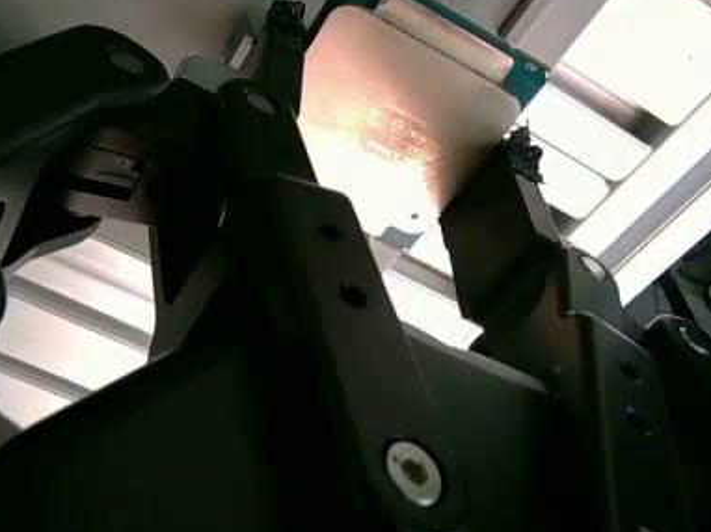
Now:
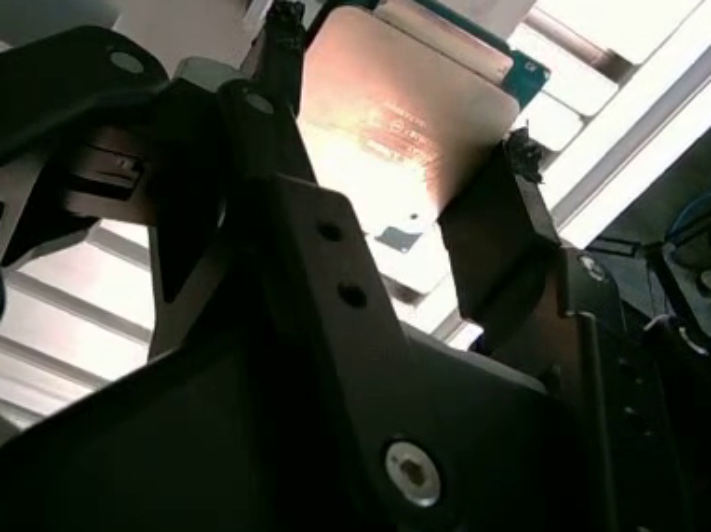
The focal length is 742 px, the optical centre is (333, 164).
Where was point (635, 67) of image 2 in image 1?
[671, 129]
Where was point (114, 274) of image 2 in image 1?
[84, 346]
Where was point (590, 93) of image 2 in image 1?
[619, 155]
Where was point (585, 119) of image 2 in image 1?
[612, 184]
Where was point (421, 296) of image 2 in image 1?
hidden
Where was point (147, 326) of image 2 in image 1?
hidden
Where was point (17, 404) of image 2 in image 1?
out of view
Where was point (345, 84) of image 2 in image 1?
moved
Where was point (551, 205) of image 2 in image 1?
hidden
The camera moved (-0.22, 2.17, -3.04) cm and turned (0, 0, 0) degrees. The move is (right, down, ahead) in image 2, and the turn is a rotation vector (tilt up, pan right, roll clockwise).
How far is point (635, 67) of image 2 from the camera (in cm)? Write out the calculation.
Match in image 1: (671, 129)
Lens distortion: small
Corrected for the turn = (671, 129) rotated by (0, 0, 0) degrees = (671, 129)
Parallax in y = 129 - 67 = 62 px
Pixels from centre = 129 - 164 = -35 px
Depth = (focal length × move down - pixels from centre × move ahead) / parallax = (742 × 2.17 - (-35) × (-3.04)) / 62 = (1610.14 - 106.4) / 62 = 1503.74 / 62 = 24.3 cm
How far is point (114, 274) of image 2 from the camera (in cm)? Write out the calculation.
Match in image 1: (84, 346)
Lens distortion: small
Corrected for the turn = (84, 346) rotated by (0, 0, 0) degrees = (84, 346)
Parallax in y = 346 - 274 = 72 px
Pixels from centre = 346 - 164 = 182 px
Depth = (focal length × move down - pixels from centre × move ahead) / parallax = (742 × 2.17 - 182 × (-3.04)) / 72 = (1610.14 - (-553.28)) / 72 = 2163.42 / 72 = 30.0 cm
